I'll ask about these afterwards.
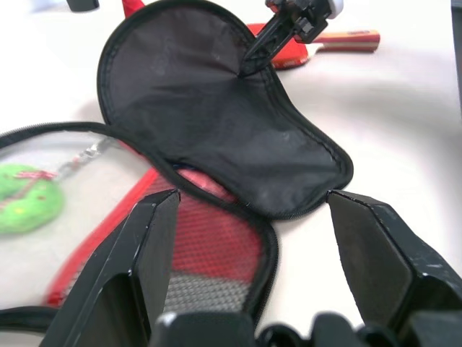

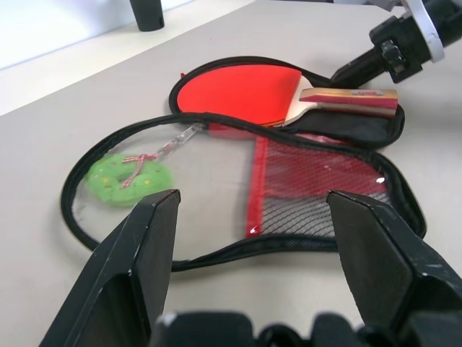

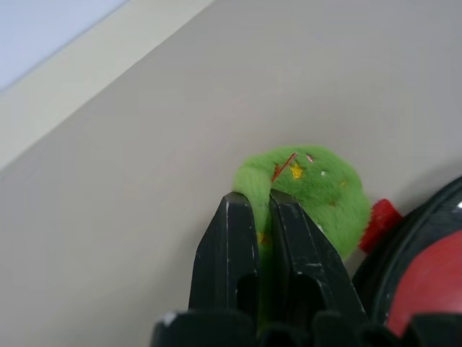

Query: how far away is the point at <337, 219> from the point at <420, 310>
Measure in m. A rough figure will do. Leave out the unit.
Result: 0.06
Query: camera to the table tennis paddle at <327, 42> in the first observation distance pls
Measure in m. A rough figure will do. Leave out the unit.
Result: 0.40
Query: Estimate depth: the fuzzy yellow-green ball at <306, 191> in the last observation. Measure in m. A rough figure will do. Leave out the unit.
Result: 0.11
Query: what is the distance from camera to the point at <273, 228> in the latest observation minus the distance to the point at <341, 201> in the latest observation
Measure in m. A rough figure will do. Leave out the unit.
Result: -0.03
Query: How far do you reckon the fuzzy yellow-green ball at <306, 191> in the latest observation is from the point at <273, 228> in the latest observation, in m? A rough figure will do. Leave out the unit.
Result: 0.03
